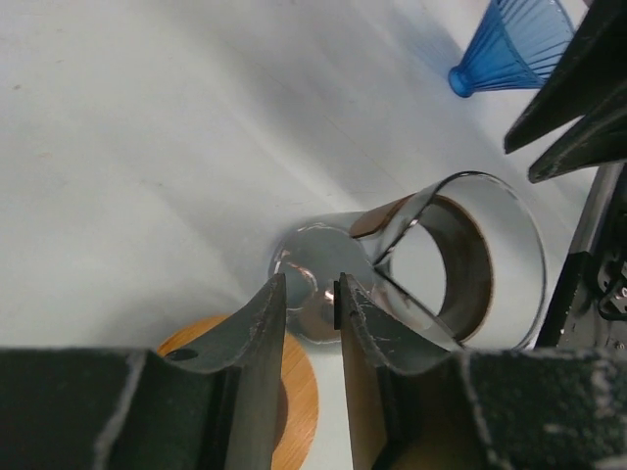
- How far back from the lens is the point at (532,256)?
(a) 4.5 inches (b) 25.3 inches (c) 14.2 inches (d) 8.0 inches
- c
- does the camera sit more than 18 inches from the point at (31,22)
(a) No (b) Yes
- a
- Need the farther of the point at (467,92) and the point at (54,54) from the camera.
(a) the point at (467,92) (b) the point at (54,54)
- a
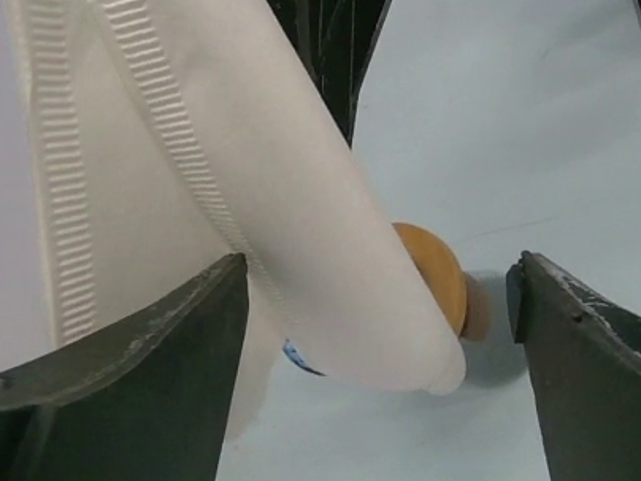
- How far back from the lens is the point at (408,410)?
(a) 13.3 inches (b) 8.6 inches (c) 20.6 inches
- c
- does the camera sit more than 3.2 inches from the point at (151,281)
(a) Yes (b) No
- a
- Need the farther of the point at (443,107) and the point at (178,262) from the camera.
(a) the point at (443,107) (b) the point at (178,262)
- a
